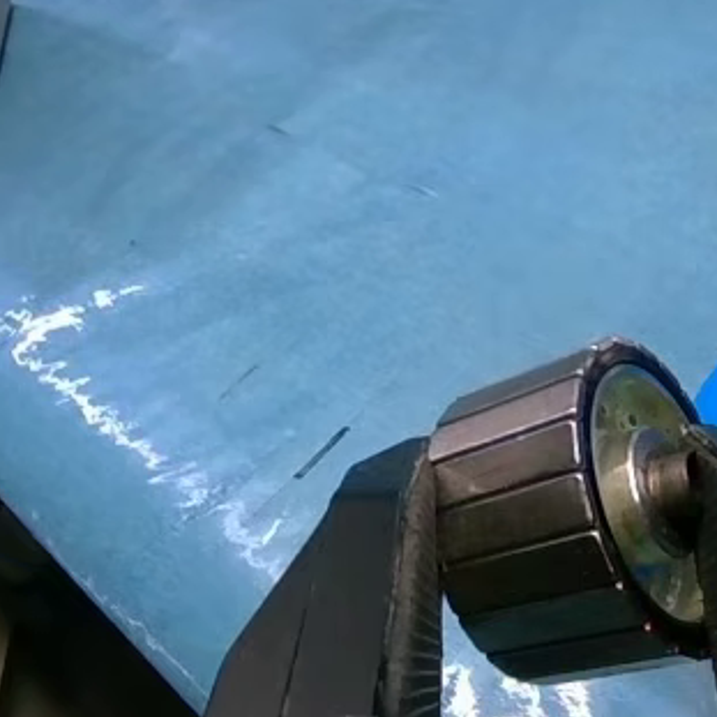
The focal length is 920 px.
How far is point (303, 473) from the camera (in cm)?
21.7
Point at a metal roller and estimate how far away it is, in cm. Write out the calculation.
Location: (559, 459)
Opposite edges: (553, 362), (589, 674)
Apparent size = sqrt((589 - 553)^2 + (674 - 362)^2) = 314 px
Physical size ≈ 3.3 cm
Distance from the camera = focal length * physical size / apparent size = 920 * 3.3 / 314 = 9.7 cm
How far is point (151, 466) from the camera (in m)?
0.229
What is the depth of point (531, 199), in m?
0.272
